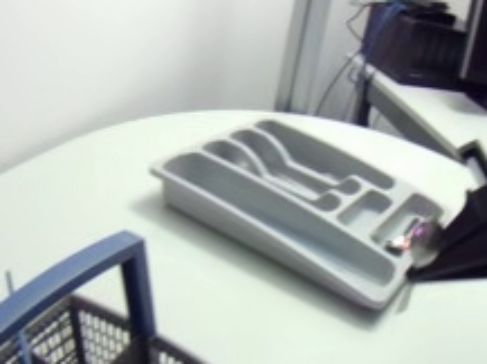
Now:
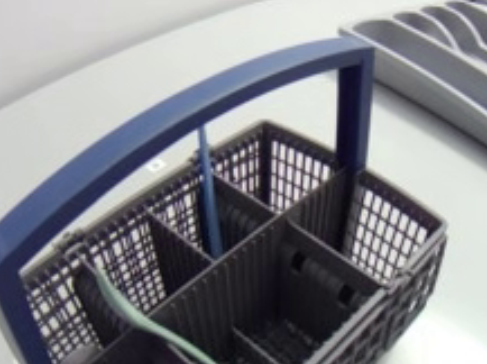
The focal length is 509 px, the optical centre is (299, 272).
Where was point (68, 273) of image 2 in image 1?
out of view
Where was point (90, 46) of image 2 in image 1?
out of view
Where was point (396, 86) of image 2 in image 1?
[203, 220]
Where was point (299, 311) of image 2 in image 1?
out of view
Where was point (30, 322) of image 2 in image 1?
out of view
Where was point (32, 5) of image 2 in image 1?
out of view
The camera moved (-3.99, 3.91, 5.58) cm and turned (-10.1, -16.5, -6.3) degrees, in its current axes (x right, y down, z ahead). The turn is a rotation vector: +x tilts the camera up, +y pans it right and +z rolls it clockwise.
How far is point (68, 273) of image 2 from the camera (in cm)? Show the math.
In image 1: out of view, so can't triangulate
Estimated depth ~ 26.7 cm
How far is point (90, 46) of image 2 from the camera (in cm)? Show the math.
In image 1: out of view, so can't triangulate
Estimated depth ~ 62.6 cm
